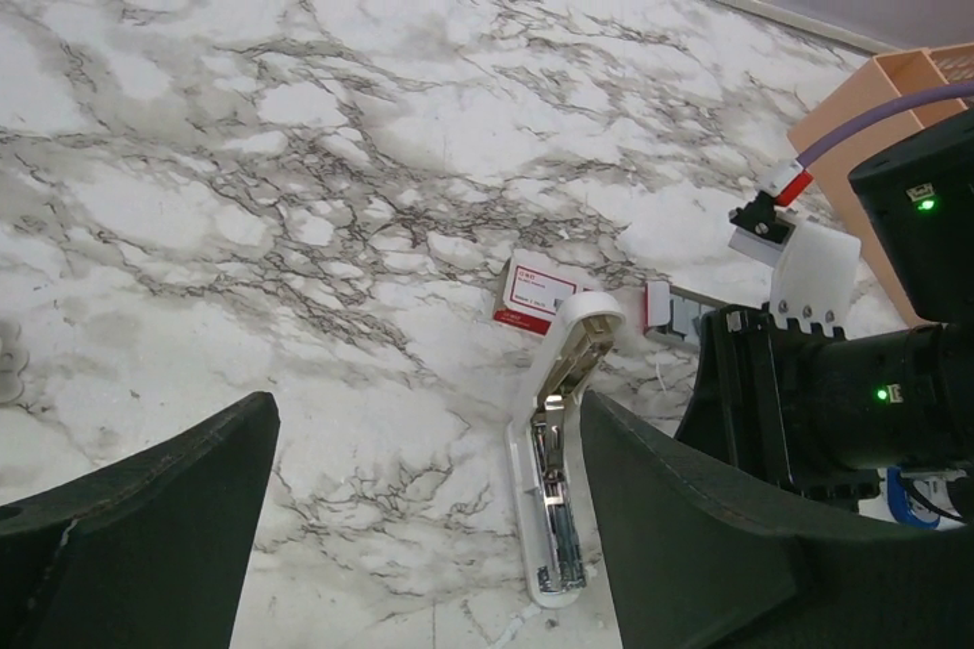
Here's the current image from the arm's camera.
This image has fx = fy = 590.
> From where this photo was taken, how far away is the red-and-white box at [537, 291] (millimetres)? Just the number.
375
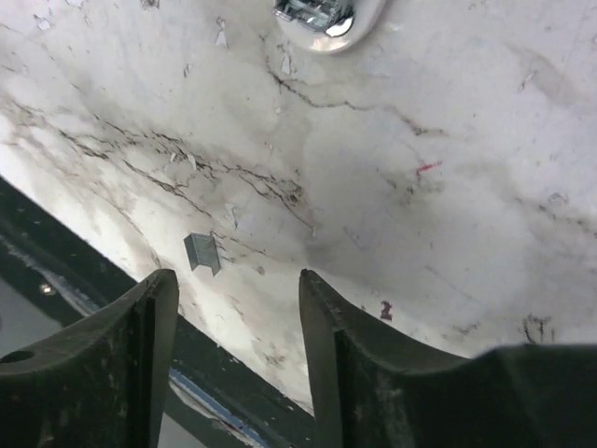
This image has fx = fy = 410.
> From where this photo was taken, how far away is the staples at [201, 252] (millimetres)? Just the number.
188
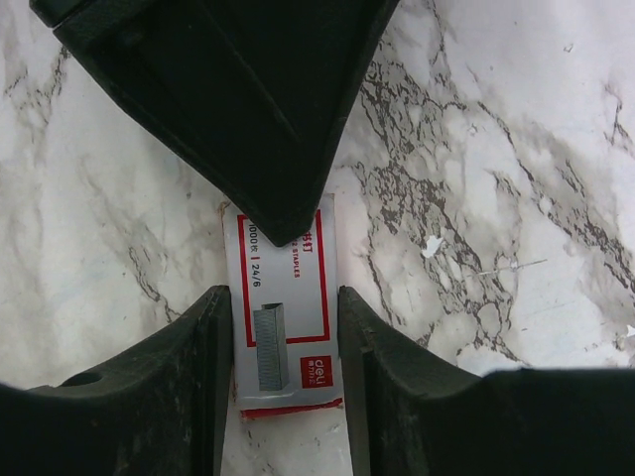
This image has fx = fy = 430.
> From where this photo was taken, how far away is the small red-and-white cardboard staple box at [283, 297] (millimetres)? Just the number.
141
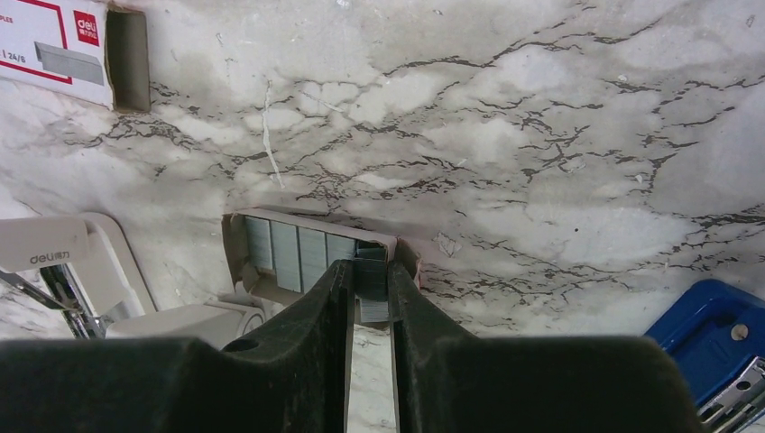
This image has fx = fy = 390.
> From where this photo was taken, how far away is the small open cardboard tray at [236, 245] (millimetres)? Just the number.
172
